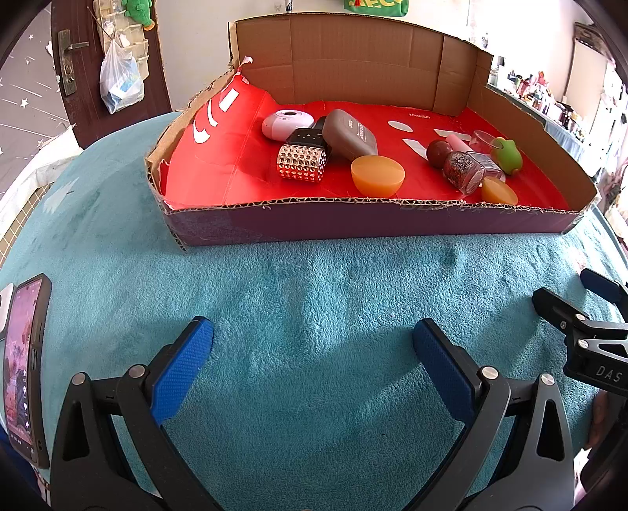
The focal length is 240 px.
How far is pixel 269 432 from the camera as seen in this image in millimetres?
79

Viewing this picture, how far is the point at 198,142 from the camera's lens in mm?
150

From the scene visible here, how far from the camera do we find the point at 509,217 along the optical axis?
11.9 centimetres

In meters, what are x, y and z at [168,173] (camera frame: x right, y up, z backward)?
(-0.070, 0.038, -0.099)

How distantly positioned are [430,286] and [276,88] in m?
0.31

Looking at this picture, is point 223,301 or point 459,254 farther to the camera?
point 459,254

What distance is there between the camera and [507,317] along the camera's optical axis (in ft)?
0.36

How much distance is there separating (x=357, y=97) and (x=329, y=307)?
1.015 ft

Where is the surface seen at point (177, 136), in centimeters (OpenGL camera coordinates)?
(-7.9, 6.8, -11.5)

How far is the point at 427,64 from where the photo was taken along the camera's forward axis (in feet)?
0.79

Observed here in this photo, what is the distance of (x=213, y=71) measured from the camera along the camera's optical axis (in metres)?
0.98

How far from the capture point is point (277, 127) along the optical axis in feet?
0.63

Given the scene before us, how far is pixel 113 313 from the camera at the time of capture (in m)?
0.11

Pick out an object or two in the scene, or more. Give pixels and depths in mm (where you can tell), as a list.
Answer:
- door [79, 71]
- cardboard box [353, 226]: 126 mm
- green toy [508, 155]: 186 mm
- glitter bottle [465, 171]: 158 mm
- studded silver roller [301, 163]: 160 mm
- brown ball [440, 153]: 178 mm

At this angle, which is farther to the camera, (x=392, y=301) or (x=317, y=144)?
(x=317, y=144)

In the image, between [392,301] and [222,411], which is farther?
[392,301]

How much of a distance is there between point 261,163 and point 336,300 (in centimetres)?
12.5

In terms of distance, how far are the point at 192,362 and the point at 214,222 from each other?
0.07 metres
